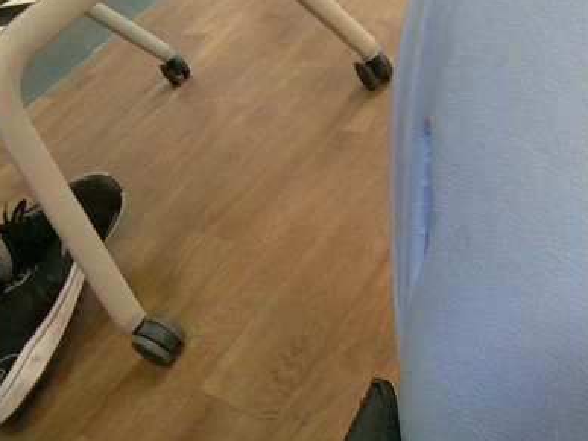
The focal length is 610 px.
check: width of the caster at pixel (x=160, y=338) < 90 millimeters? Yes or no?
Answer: Yes
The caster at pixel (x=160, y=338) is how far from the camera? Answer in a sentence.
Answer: Along the camera's viewing axis, the caster at pixel (x=160, y=338) is 733 millimeters out.
